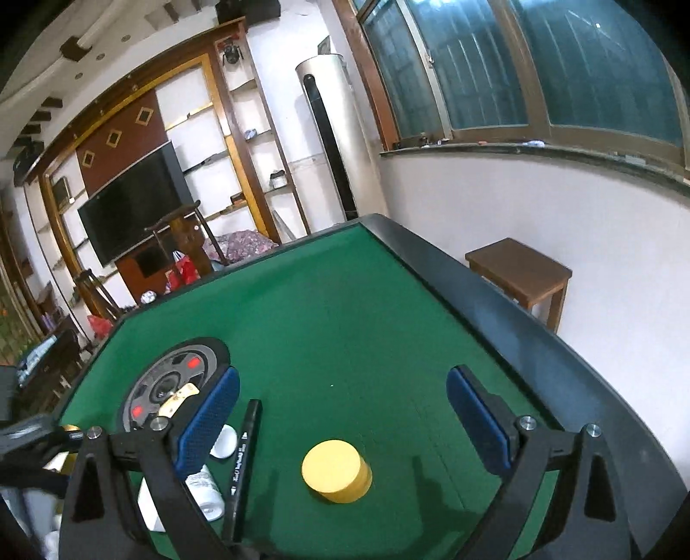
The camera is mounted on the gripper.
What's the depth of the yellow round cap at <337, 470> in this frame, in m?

About 0.14 meters

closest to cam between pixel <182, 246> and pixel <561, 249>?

Pixel <561, 249>

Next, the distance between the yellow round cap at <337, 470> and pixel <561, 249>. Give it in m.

About 0.97 meters

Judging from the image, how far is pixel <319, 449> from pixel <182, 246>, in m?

About 1.64 meters

